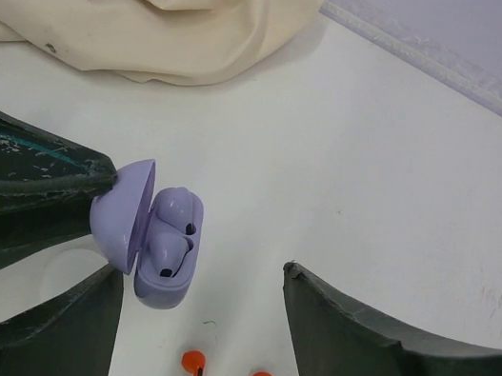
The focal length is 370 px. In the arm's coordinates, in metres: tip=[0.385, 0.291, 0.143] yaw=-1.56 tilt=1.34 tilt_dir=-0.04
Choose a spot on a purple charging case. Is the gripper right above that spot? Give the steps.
Purple charging case: at (124, 221)
Spot straight below the gripper: (166, 328)
Offset right in the image ≈ -0.032 m
Offset up in the image ≈ 0.002 m
Image right, in the arm's axes = (cos(yaw), sin(yaw)) = (cos(-1.56), sin(-1.56)) = (0.011, -1.000)
Image up, in the arm's axes = (-sin(yaw), cos(yaw)) = (1.000, 0.011)
Move = offset right · image right + offset up · image up = -0.032 · (0.011, -1.000) + 0.002 · (1.000, 0.011) = (0.002, 0.032) m
Target = tip + move = (0.385, 0.291) + (0.002, 0.032) = (0.387, 0.323) m
Length of the move = √(0.002² + 0.032²) = 0.032 m
Lined up (within 0.02 m)? 0.032 ≥ 0.02, so no
